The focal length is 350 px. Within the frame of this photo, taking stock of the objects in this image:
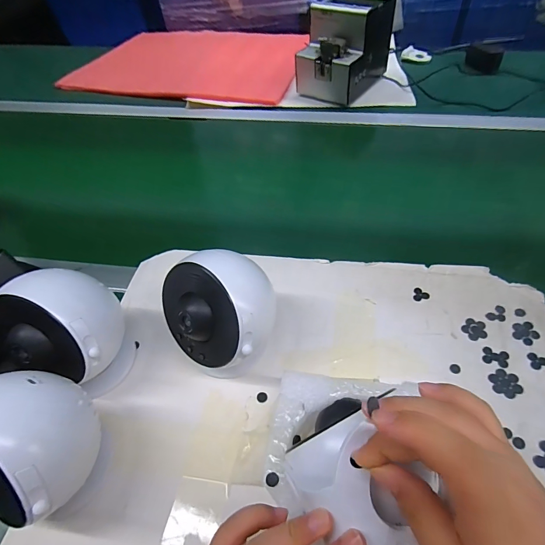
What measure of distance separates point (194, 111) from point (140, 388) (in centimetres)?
62.8

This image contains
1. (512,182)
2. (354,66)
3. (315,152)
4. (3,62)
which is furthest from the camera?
(315,152)

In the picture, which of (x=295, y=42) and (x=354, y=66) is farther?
(x=295, y=42)

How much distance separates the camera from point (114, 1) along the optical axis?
190.0 cm

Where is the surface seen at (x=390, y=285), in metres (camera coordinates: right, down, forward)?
(0.143, 0.016, 0.407)

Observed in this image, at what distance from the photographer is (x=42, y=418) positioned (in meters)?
0.25

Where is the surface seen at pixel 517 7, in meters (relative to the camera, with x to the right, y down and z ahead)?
(0.628, -0.673, 0.891)

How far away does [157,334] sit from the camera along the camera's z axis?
403 mm

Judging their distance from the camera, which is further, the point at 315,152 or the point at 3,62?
the point at 315,152

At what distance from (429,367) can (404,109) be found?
587mm

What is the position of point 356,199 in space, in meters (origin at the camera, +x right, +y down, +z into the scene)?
(0.316, -0.266, 1.280)

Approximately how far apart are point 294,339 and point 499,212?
83.0cm

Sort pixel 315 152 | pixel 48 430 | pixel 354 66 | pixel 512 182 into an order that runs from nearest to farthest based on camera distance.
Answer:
pixel 48 430
pixel 354 66
pixel 512 182
pixel 315 152

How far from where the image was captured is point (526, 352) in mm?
343

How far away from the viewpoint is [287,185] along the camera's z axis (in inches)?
53.76

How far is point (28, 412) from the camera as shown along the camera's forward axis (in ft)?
0.82

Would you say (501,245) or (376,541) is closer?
(376,541)

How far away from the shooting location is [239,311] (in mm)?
282

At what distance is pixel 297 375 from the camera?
12.42 inches

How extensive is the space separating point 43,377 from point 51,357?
36 mm

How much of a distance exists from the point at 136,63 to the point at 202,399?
94.0cm

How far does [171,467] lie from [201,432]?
37mm

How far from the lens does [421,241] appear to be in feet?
3.75
